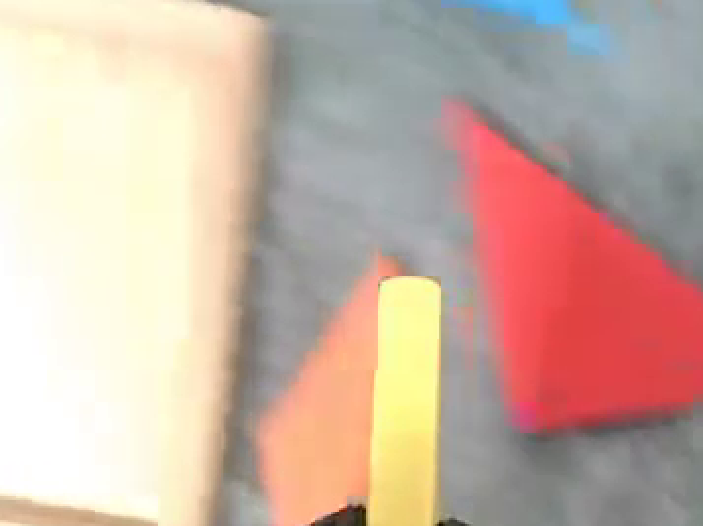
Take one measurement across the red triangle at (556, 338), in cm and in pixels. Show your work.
Physical size ≈ 4.8 cm
Opposite edges: (506, 405), (635, 236)
Size in the image = √((635 - 506)² + (405 - 236)²) = 213 px
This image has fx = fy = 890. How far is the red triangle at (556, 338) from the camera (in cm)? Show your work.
Depth = focal length × physical size / size in the image = 890 × 4.8 / 213 = 20.1 cm
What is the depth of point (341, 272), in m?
0.202
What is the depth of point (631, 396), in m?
0.209
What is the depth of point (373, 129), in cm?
19.7
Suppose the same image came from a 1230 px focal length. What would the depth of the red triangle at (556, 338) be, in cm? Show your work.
Depth = focal length × physical size / size in the image = 1230 × 4.8 / 213 = 27.7 cm
